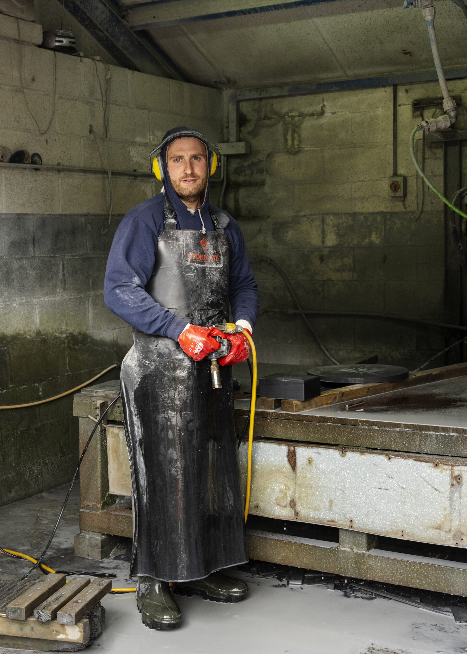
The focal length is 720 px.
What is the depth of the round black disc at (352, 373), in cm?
269.3
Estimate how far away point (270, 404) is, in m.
2.484
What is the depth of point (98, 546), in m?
2.789
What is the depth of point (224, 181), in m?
4.992
